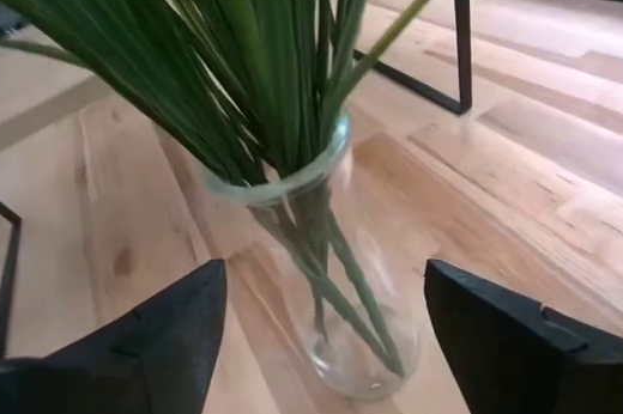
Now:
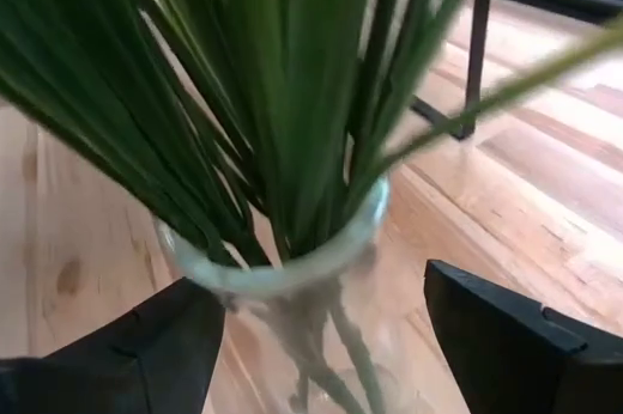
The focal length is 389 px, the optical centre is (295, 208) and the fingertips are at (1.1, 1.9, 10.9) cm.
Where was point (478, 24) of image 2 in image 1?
[460, 5]
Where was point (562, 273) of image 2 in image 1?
[552, 220]
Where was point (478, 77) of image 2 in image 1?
[468, 53]
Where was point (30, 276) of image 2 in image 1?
[91, 266]
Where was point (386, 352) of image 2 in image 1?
[387, 292]
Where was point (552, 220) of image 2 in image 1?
[544, 176]
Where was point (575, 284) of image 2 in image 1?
[564, 228]
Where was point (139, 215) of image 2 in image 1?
[177, 205]
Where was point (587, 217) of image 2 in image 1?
[575, 170]
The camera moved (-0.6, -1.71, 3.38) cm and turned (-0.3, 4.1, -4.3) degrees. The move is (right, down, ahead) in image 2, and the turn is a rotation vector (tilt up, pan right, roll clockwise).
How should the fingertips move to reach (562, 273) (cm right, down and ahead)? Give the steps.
Match in image 1: (552, 220)
Lens distortion: small
Without the rotation = (552, 220) rotated by (0.3, -4.1, 4.3) degrees = (512, 235)
Parallax in x = 512 - 562 = -50 px
Pixels from centre = 512 - 295 = 217 px
Depth = (focal length * move right - pixels from centre * move ahead) / parallax = (389 * (-0.6) - 217 * 3.38) / (-50) = (-233.4 - 733.46) / (-50) = -966.86 / (-50) = 19.3 cm
Right of the camera: about 13.4 cm
Down from the camera: about 3.3 cm
From the fingertips = (right, down, depth) - fingertips = (13.4, 3.3, 19.3) - (1.1, 1.9, 10.9) = (12.3, 1.4, 8.4) cm
Between the fingers? no
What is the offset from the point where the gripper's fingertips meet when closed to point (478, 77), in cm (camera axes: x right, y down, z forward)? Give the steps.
Match in image 1: (468, 53)
Lens distortion: small
Without the rotation = (468, 53) rotated by (0.3, -4.1, 4.3) degrees = (447, 67)
Parallax in x = 447 - 478 = -31 px
Pixels from centre = 447 - 295 = 152 px
Depth = (focal length * move right - pixels from centre * move ahead) / parallax = (389 * (-0.6) - 152 * 3.38) / (-31) = (-233.4 - 513.76) / (-31) = -747.16 / (-31) = 24.1 cm
Right of the camera: about 11.5 cm
Down from the camera: about -8.2 cm
From the fingertips = (right, down, depth) - fingertips = (11.5, -8.2, 24.1) - (1.1, 1.9, 10.9) = (10.4, -10.1, 13.2) cm
Between the fingers? no
